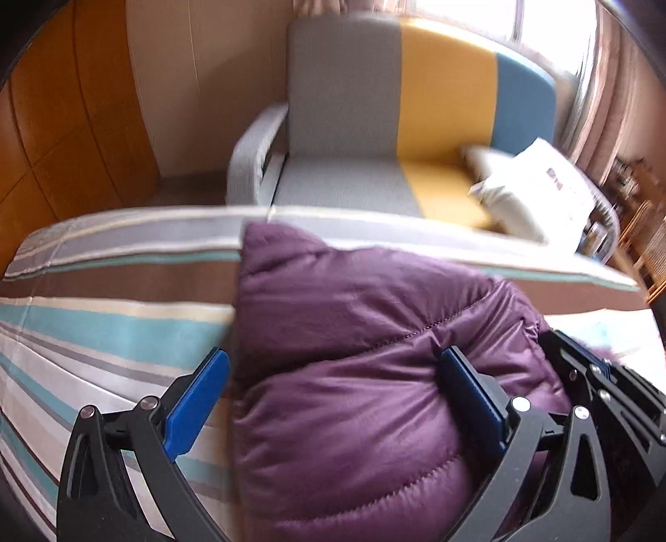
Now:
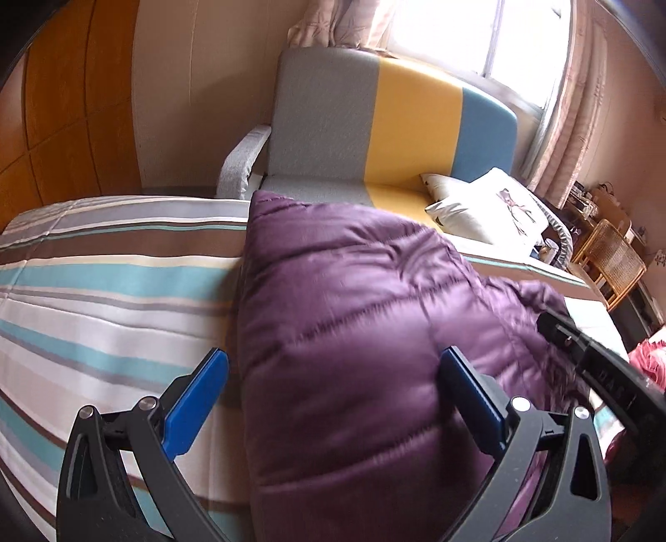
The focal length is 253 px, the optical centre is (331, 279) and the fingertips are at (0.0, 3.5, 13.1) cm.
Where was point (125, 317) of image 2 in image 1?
[121, 386]
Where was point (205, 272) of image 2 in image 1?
[199, 328]
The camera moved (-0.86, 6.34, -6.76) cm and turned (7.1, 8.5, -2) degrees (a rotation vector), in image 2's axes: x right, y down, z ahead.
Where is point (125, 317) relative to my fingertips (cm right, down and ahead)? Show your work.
In image 1: (121, 386)
Lens distortion: too large to triangulate
Depth ≈ 16.8 cm
Right of the camera ≈ -18.4 cm
Down from the camera ≈ 3.4 cm
From the fingertips = (right, down, depth) - fingertips = (-18.4, 3.4, 16.8) - (0.0, 3.5, 13.1) = (-18.4, -0.1, 3.7) cm
Is that point where the fingertips would close? no
